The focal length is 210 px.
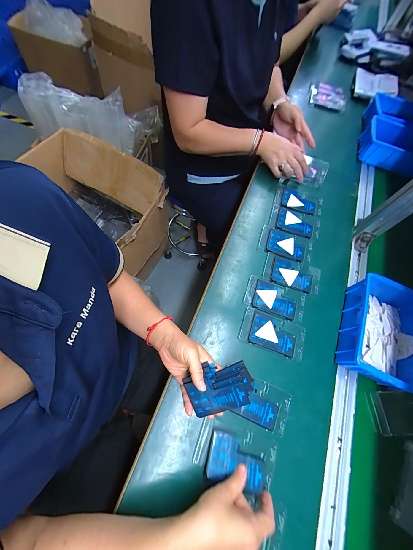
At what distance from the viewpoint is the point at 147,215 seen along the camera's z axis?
0.81 metres

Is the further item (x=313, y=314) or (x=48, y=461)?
(x=313, y=314)

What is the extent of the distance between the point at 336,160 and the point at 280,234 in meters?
0.33

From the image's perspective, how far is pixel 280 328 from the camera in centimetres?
43.3

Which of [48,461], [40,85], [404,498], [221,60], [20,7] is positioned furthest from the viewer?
[20,7]

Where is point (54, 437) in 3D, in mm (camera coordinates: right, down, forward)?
(-163, 175, 203)

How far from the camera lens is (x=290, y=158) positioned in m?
0.59

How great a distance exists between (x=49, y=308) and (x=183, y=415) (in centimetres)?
29.0

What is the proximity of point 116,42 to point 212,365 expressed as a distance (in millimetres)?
1511

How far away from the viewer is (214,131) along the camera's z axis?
61.9 cm

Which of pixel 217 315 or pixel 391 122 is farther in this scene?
pixel 391 122

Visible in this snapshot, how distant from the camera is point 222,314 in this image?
43.5 cm

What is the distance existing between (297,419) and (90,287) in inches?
15.96

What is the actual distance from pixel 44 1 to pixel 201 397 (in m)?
2.63

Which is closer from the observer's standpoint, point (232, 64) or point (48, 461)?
point (48, 461)

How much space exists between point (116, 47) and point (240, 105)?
2.911ft

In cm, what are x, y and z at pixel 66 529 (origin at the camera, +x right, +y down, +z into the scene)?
(-18.0, 32.6, 23.3)

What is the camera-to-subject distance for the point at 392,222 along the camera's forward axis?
49.0cm

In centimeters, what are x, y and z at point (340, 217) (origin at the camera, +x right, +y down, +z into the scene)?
(35.0, -14.5, 59.5)

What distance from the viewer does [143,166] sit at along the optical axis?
34.78 inches

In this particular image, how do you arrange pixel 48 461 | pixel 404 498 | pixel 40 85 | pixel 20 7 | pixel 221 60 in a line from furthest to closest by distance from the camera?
1. pixel 20 7
2. pixel 40 85
3. pixel 221 60
4. pixel 404 498
5. pixel 48 461

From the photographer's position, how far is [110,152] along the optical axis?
2.961 ft

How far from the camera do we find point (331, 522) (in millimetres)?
311
